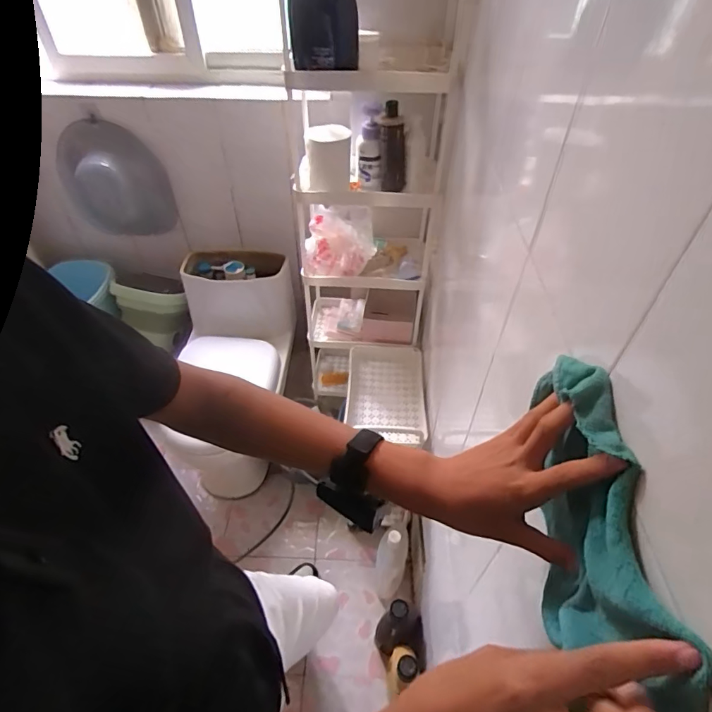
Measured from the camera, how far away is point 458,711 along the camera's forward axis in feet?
0.793

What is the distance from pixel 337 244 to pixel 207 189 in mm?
626

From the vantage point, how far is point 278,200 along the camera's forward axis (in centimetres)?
150.8

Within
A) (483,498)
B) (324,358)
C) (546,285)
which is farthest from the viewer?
(324,358)

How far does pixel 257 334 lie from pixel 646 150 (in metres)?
1.160

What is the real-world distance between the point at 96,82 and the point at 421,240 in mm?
1050

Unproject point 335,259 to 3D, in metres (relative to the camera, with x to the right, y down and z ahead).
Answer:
(-0.054, -0.251, 1.156)

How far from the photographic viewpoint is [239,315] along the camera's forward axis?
1494 mm

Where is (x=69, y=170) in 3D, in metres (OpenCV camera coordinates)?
(-0.855, -0.554, 1.336)

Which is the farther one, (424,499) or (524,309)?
(524,309)

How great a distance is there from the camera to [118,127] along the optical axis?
134.4 cm

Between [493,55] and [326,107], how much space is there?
1.804 ft

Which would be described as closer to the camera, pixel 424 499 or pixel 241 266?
pixel 424 499

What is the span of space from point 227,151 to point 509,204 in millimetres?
885

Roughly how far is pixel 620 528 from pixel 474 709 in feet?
0.438

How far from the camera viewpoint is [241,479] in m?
1.542

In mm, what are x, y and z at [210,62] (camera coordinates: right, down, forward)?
(-426, -859, 1309)

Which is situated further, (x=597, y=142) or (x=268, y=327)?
(x=268, y=327)

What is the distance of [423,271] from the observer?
113.3cm

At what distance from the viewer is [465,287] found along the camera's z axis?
1133 mm

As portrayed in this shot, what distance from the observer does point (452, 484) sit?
38.0cm

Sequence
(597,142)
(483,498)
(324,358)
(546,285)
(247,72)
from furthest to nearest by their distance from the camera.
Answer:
(324,358) → (247,72) → (546,285) → (597,142) → (483,498)

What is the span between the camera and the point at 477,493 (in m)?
0.365
